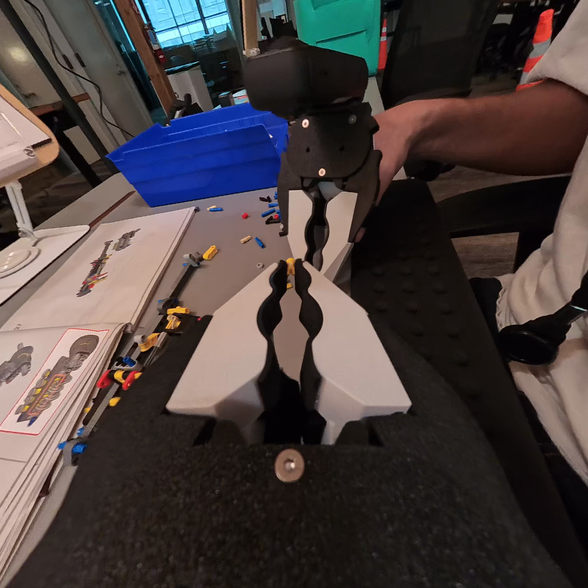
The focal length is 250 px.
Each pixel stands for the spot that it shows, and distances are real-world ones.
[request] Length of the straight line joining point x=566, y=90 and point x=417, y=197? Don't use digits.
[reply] Fifteen centimetres
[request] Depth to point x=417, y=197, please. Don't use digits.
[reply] Thirty-one centimetres
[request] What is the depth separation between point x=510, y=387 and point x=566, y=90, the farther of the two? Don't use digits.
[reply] Nine centimetres
